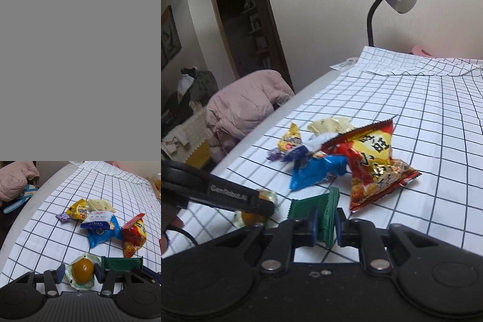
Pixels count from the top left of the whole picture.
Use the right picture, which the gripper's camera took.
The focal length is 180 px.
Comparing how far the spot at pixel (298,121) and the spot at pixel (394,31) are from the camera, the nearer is the spot at pixel (298,121).
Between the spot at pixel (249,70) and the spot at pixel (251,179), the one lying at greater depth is the spot at pixel (249,70).
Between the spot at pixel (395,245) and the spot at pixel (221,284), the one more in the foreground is the spot at pixel (221,284).
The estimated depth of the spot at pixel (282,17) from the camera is ninety-two centimetres.
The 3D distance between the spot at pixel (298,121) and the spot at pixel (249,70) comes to three hundred thirty-six centimetres.
